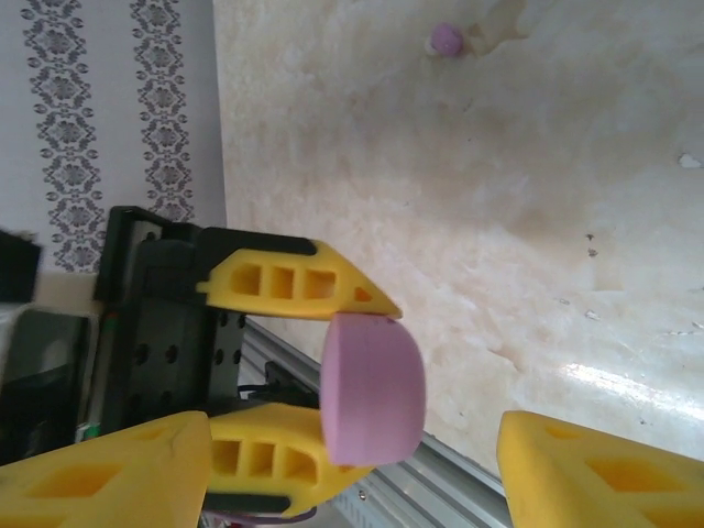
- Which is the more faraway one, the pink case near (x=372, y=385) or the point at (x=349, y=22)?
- the point at (x=349, y=22)
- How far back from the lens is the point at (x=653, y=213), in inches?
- approx. 7.4 in
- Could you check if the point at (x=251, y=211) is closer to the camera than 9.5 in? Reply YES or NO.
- NO
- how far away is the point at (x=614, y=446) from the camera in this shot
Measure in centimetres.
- approx. 7.3 cm
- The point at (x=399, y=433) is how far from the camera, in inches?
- approx. 4.7 in
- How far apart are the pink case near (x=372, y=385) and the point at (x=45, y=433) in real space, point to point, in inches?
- approx. 4.0 in
